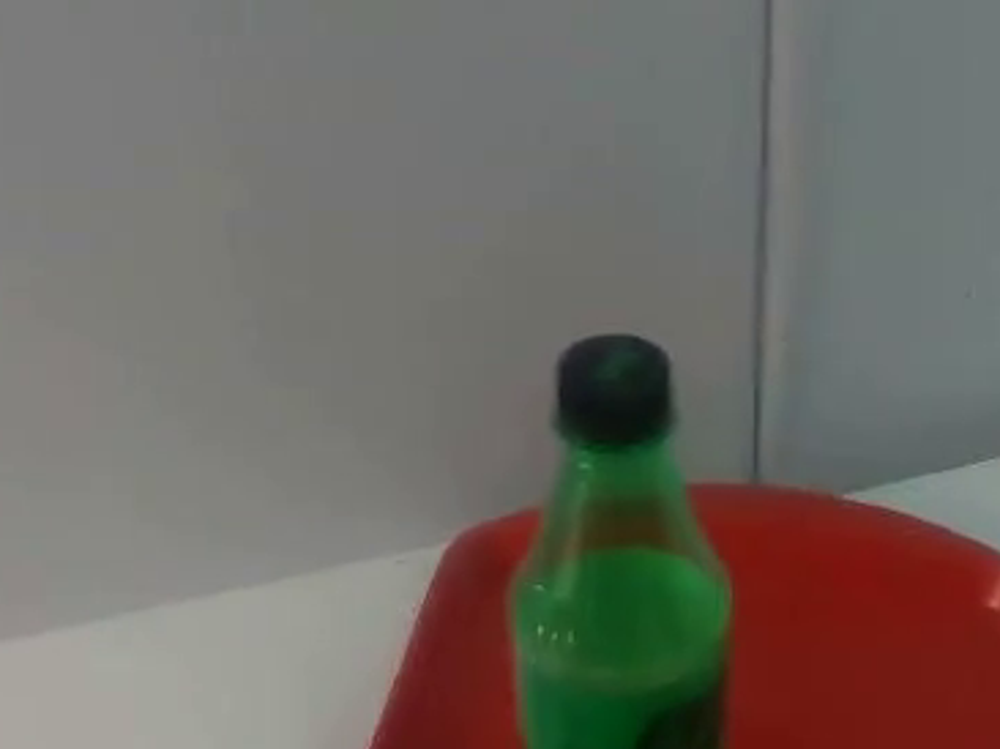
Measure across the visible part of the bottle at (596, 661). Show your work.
True span ≈ 5.6 cm
Edge pixels: (518, 660), (726, 665)
Apparent span = √((726 - 518)² + (665 - 660)²) = 208 px
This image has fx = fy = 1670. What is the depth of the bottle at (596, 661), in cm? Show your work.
Distance from the camera = focal length · true span / apparent span = 1670 · 5.6 / 208 = 45.0 cm
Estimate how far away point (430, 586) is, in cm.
68.7
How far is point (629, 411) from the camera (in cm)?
41.3
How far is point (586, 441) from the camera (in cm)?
41.7
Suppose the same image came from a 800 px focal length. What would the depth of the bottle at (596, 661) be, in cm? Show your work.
Distance from the camera = focal length · true span / apparent span = 800 · 5.6 / 208 = 21.5 cm
